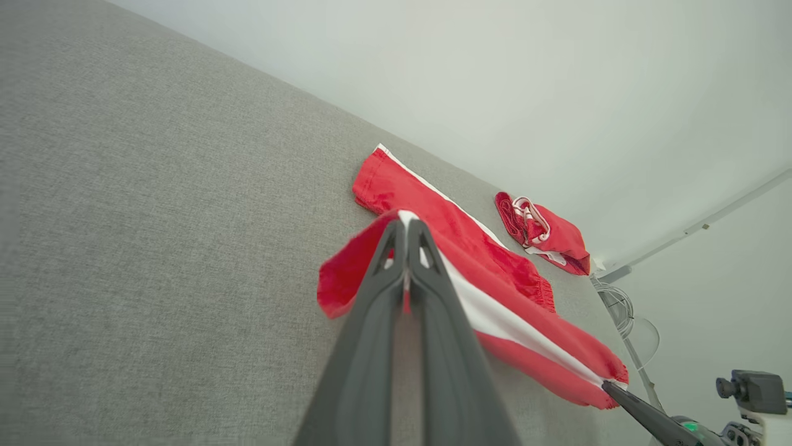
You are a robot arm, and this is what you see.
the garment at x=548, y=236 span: 0.193 m
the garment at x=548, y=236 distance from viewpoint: 0.479 m
